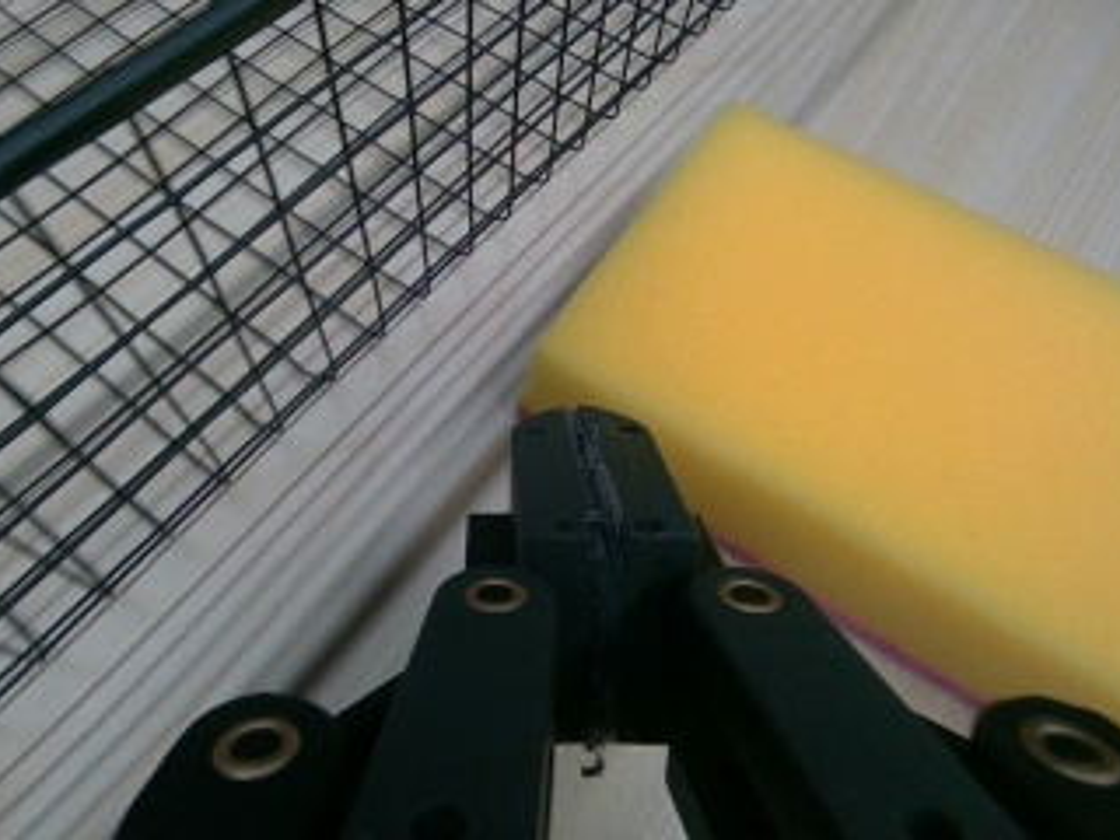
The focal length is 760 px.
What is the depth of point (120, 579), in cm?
12.8
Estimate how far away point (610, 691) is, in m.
0.079
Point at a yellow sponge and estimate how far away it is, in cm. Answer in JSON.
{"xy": [946, 421], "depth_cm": 11.8}
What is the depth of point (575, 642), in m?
0.078
